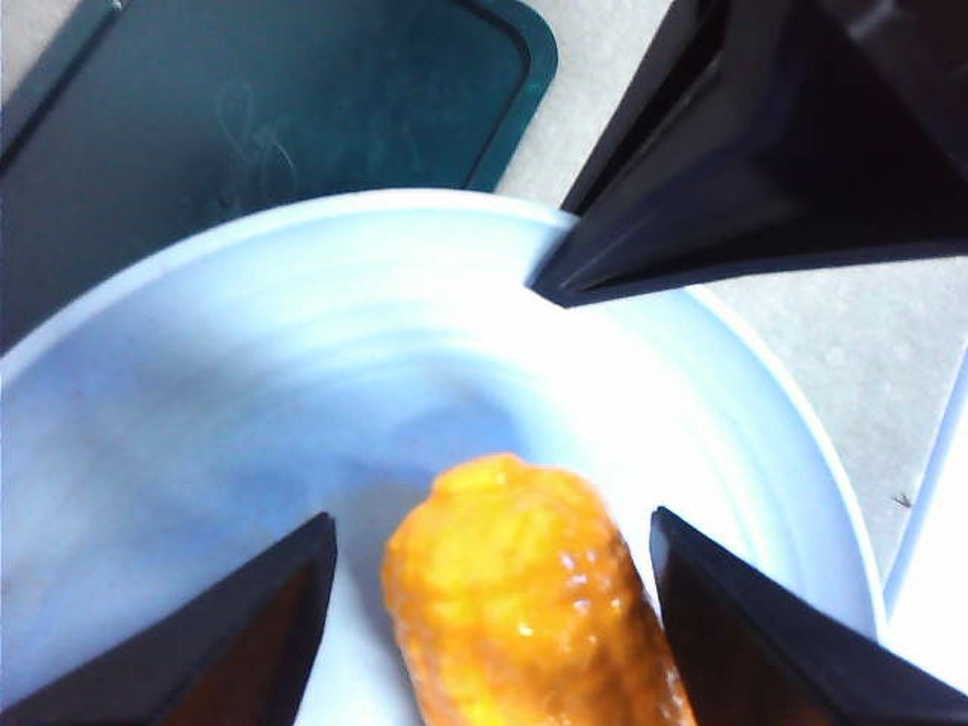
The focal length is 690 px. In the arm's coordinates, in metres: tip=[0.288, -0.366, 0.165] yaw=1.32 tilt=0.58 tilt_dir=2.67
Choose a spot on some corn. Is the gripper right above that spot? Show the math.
Corn: pixel (522, 620)
Going straight down, the gripper lands at: (500, 528)
Error right in the picture ≈ 0.001 m
Error up in the picture ≈ -0.012 m
Picture right, in the arm's axes = (cos(yaw), sin(yaw)) = (cos(1.32), sin(1.32)) = (0.248, 0.969)
Picture up, in the arm's axes = (-sin(yaw), cos(yaw)) = (-0.969, 0.248)
Move = error right × picture right + error up × picture up = 0.001 × (0.248, 0.969) + (-0.012) × (-0.969, 0.248) = (0.012, -0.002) m
New position = tip + move = (0.288, -0.366) + (0.012, -0.002) = (0.300, -0.368) m
Distance to move = √(0.012² + (-0.002)²) = 0.012 m
Lined up (within 0.02 m)? 0.012 < 0.02, so yes
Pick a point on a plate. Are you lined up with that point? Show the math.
Plate: pixel (229, 439)
Going straight down, the gripper lands at: (500, 528)
Error right in the picture ≈ -0.055 m
Error up in the picture ≈ 0.020 m
Picture right, in the arm's axes = (cos(yaw), sin(yaw)) = (cos(1.32), sin(1.32)) = (0.248, 0.969)
Picture up, in the arm's axes = (-sin(yaw), cos(yaw)) = (-0.969, 0.248)
Move = error right × picture right + error up × picture up = -0.055 × (0.248, 0.969) + 0.020 × (-0.969, 0.248) = (-0.033, -0.048) m
New position = tip + move = (0.288, -0.366) + (-0.033, -0.048) = (0.255, -0.414) m
Distance to move = √((-0.033)² + (-0.048)²) = 0.058 m
Lined up (within 0.02 m)? 0.058 ≥ 0.02, so no
